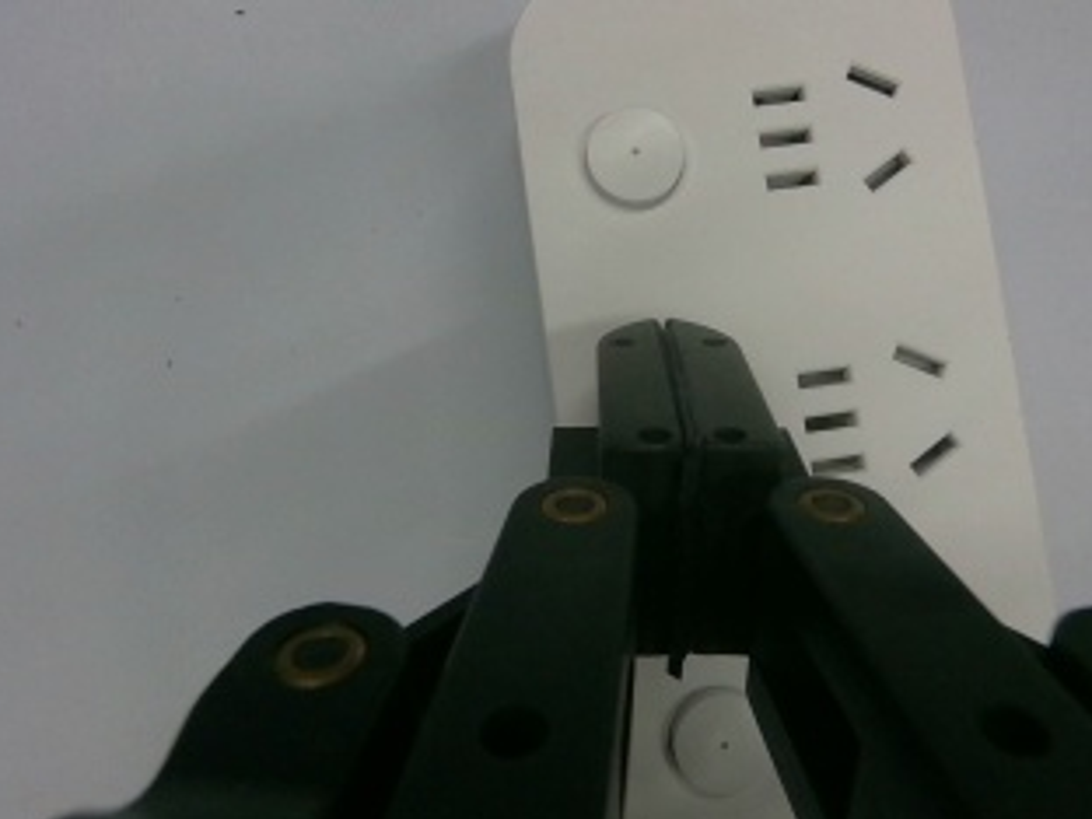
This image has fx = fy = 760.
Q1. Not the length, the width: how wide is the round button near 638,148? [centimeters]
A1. Approximately 1.4 cm.

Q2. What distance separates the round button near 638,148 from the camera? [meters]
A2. Approximately 0.111 m.

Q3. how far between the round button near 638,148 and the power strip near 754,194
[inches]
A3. Approximately 0.7 in.

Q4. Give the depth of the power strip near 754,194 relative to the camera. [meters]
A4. Approximately 0.112 m.

